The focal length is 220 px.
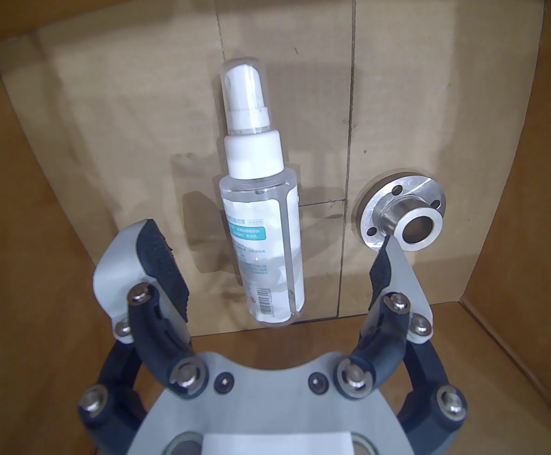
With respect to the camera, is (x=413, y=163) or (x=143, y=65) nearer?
(x=143, y=65)

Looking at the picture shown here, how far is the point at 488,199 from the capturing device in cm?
15.5

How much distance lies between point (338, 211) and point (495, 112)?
0.115m

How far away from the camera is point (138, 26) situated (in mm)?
100

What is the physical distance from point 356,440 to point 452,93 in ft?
0.559

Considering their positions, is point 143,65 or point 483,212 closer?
point 143,65

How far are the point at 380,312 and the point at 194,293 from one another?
0.145 metres

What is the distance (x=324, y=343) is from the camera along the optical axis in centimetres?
18.7

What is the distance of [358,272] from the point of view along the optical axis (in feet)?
0.589

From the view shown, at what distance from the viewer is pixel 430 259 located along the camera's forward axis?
0.179 metres

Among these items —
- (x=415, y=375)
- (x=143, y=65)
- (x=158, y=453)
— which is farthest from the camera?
(x=143, y=65)

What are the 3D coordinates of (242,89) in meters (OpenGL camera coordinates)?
(-0.015, 0.063, -0.098)

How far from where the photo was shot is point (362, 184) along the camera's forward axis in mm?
146

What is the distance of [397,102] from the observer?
0.124m

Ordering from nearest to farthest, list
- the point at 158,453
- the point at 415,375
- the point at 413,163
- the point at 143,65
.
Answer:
the point at 158,453 → the point at 415,375 → the point at 143,65 → the point at 413,163

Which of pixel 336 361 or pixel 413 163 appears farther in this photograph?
pixel 413 163

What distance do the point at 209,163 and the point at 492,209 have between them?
0.207 metres

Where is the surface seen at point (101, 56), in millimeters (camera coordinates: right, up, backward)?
(-89, 87, -104)

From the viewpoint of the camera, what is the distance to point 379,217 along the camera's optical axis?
5.86 inches

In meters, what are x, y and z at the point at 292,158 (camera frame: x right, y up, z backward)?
(0.011, 0.042, -0.136)

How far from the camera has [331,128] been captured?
12.9cm

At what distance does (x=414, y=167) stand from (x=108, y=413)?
7.43 inches
